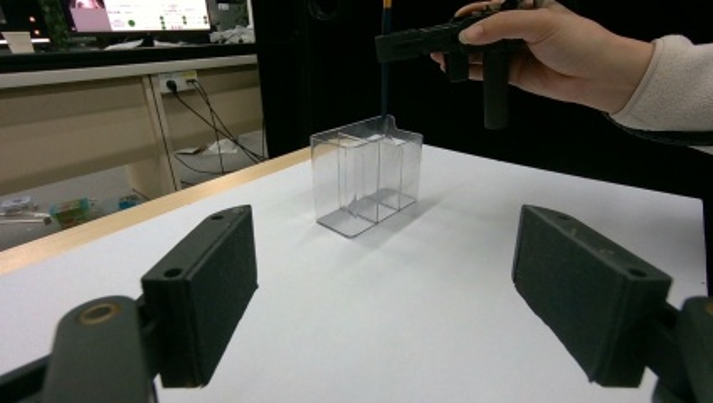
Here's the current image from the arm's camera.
In three-dimensional space, how far apart are the spot at (335, 120) and the spot at (407, 118)?
Options: 54.3 inches | 103.0 inches | 28.7 inches | 15.1 inches
15.1 inches
What is the depth value of the spot at (654, 284)?
Options: 1.4 inches | 2.5 inches | 0.4 inches | 0.8 inches
2.5 inches
What's the camera-distance offset of the spot at (528, 34) beyond the spot at (347, 368)?
Options: 3.8 inches | 2.0 inches | 7.2 inches
2.0 inches
What distance separates the spot at (407, 118) from the camera?
Options: 15.9 inches | 22.8 inches | 32.7 inches | 46.8 inches
46.8 inches
Please report the distance between the lens and the spot at (577, 74).
Options: 6.4 inches | 12.2 inches | 23.0 inches
12.2 inches
The spot at (335, 120) closer than 40 inches to the lens?
Options: Yes | No
No
How much distance separates the camera from the spot at (46, 150)?
Options: 137.1 inches | 82.6 inches | 30.0 inches | 49.7 inches
49.7 inches
What is the direct line distance between the spot at (347, 368) and the spot at (46, 150)?
Options: 59.5 inches | 40.6 inches | 87.3 inches | 27.7 inches
59.5 inches
